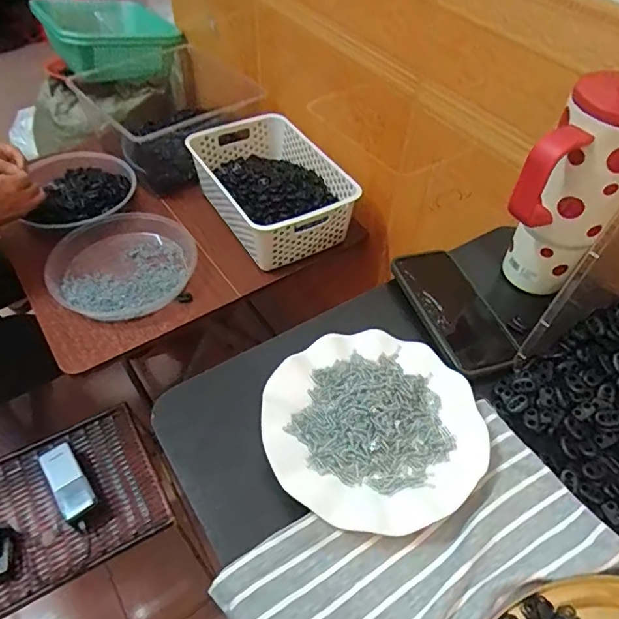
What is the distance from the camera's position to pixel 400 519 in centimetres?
37.5

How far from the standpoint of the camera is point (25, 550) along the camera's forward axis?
77.3 centimetres

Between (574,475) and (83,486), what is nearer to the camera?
(574,475)

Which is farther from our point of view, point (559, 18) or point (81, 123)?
point (81, 123)

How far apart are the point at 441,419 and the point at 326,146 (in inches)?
28.66

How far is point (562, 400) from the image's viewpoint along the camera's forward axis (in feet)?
1.446

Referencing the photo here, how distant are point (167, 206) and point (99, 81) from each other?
0.505m

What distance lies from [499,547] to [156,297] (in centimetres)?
62.3

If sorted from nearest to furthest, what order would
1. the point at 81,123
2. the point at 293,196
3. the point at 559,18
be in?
the point at 559,18 < the point at 293,196 < the point at 81,123

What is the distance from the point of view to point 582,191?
0.449 m

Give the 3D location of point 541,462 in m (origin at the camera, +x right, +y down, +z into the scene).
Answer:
(0.195, 0.129, 0.416)

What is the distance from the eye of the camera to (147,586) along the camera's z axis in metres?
1.027

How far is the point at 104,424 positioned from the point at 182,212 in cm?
41.8

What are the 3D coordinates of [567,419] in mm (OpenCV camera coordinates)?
(227, 97, 434)

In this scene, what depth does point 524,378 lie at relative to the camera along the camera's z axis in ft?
1.504

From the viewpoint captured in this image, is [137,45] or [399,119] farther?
[137,45]

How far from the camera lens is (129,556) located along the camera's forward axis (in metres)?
1.041

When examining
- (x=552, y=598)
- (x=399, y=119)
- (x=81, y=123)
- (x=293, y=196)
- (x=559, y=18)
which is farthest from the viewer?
(x=81, y=123)

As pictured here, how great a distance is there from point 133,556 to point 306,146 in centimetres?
91.5

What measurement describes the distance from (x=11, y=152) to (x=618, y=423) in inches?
39.40

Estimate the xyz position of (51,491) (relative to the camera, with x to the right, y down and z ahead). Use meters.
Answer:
(-0.414, 0.292, 0.796)

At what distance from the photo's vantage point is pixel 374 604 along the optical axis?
353mm

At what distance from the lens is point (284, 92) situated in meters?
1.010
